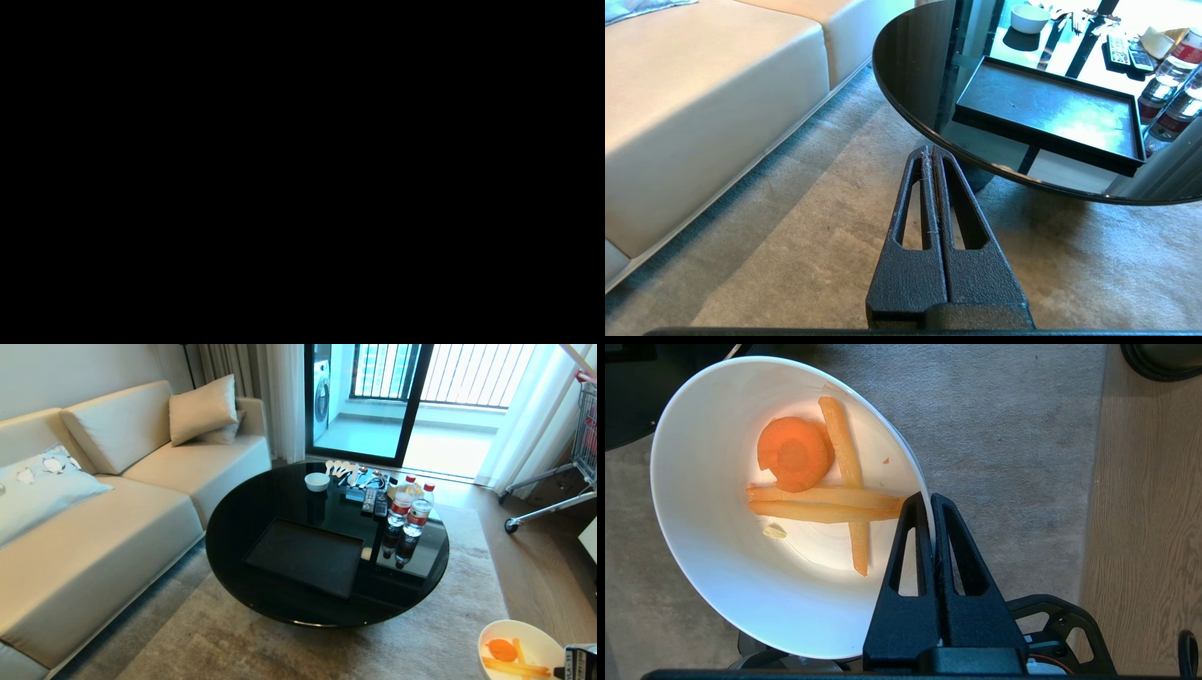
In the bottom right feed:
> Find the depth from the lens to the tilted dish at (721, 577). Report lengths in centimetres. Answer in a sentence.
Along the camera's viewing axis, the tilted dish at (721, 577) is 13.8 cm out.
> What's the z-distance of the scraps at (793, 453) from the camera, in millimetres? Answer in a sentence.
The depth of the scraps at (793, 453) is 136 mm.
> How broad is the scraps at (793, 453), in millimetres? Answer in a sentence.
The estimated width of the scraps at (793, 453) is 34 mm.
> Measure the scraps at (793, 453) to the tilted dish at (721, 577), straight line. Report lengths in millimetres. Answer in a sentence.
Between the scraps at (793, 453) and the tilted dish at (721, 577), the distance is 67 mm.
